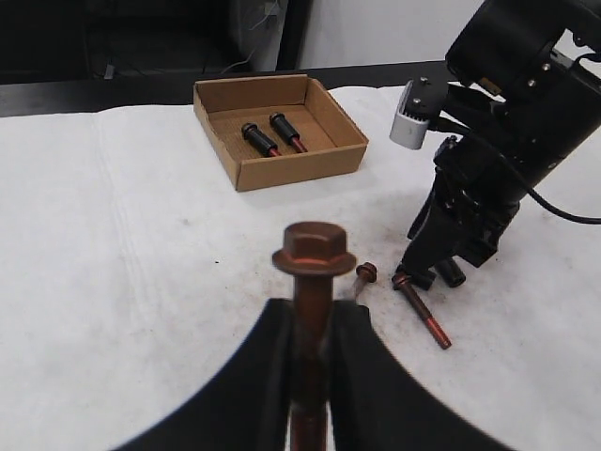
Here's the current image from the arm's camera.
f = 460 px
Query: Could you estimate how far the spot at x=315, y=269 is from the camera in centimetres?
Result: 10.5 centimeters
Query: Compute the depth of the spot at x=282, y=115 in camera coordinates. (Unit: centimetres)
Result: 56.7 centimeters
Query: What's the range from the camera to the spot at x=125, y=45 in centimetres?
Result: 193.7 centimeters
